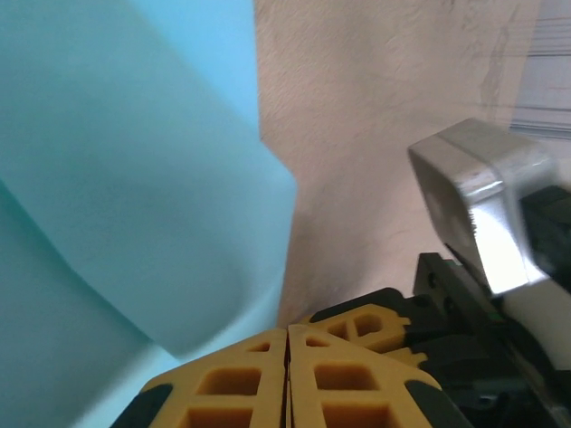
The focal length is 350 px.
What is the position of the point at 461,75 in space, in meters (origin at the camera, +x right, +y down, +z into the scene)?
(0.127, -0.100, 0.253)

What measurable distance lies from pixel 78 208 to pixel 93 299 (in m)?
0.021

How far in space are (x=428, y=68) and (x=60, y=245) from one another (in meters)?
0.201

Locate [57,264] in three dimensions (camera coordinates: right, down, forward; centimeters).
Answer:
(-4.5, 1.0, 6.8)

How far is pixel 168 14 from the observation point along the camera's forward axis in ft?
0.239

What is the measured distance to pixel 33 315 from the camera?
67 mm

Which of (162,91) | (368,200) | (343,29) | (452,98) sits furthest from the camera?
(452,98)

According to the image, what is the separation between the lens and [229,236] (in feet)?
0.337

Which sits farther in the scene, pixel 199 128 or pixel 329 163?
pixel 329 163

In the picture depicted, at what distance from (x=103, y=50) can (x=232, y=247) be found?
5.9 centimetres

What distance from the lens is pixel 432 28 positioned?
18.9cm

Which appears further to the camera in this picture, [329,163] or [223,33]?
[329,163]

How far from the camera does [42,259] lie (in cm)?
6.6

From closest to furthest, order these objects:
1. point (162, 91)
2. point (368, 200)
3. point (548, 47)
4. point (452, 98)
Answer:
point (162, 91)
point (368, 200)
point (452, 98)
point (548, 47)

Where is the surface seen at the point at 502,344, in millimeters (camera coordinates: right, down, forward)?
(70, 42, 113)

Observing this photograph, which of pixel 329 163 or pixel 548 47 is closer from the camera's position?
pixel 329 163

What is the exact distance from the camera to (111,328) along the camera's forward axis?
8.1 centimetres

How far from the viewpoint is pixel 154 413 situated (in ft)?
0.184

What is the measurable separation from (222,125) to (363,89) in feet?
0.255

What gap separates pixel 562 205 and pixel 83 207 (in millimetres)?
103

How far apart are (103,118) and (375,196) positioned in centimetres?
14.3

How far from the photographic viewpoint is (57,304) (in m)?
0.070

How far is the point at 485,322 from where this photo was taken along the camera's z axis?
11.9 centimetres
